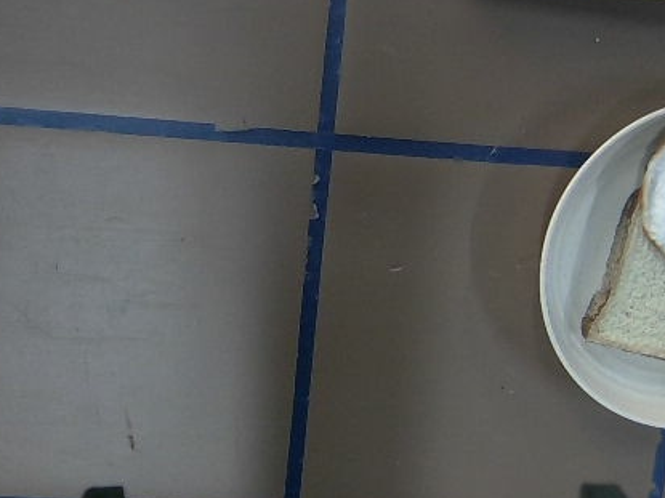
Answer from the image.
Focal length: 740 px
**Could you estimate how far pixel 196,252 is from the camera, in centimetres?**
43.8 cm

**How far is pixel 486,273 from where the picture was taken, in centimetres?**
46.3 cm

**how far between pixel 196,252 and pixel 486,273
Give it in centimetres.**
17.7 cm

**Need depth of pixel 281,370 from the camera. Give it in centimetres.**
45.9 cm

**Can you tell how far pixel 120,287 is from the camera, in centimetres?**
43.6 cm

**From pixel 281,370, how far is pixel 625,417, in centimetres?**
21.0 cm

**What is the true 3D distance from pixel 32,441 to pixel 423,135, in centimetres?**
30.1 cm

